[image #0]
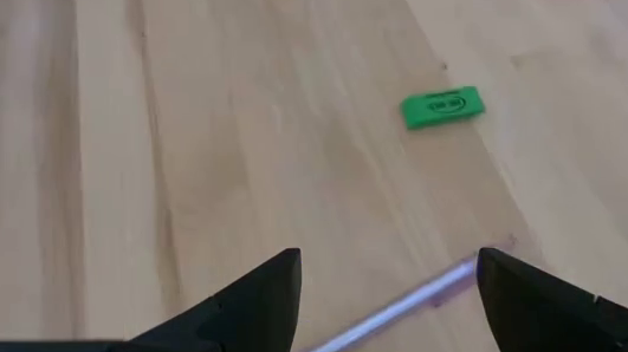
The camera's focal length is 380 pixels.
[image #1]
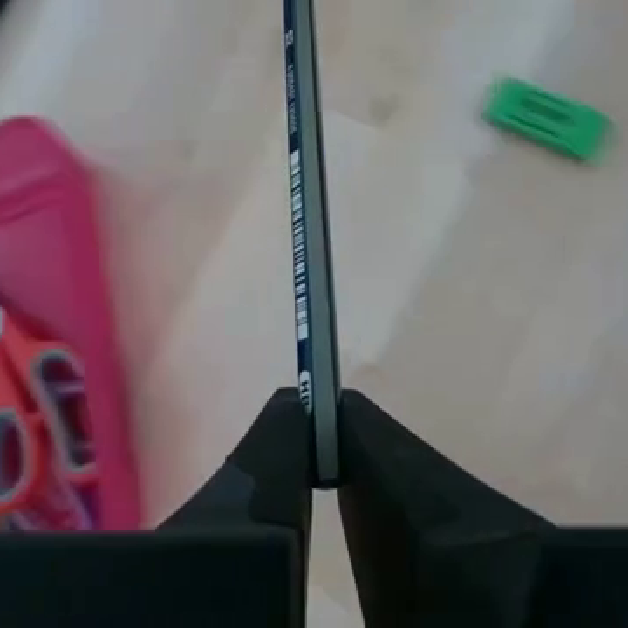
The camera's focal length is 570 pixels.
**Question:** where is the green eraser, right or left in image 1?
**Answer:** right

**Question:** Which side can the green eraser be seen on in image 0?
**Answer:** right

